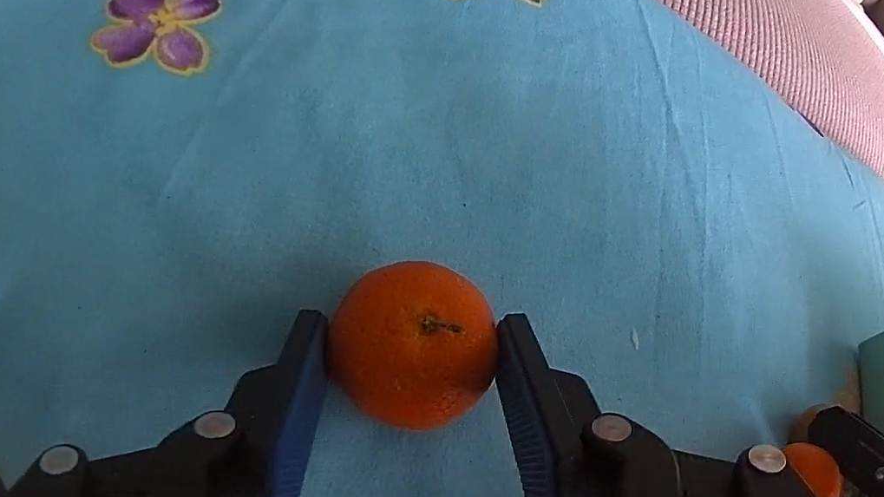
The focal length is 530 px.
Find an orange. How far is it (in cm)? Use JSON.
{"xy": [414, 343], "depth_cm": 10.6}
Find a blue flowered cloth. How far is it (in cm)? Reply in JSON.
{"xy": [120, 88], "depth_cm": 13.7}
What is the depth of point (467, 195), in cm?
15.8
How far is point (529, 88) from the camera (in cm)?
19.3
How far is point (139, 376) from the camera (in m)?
0.103
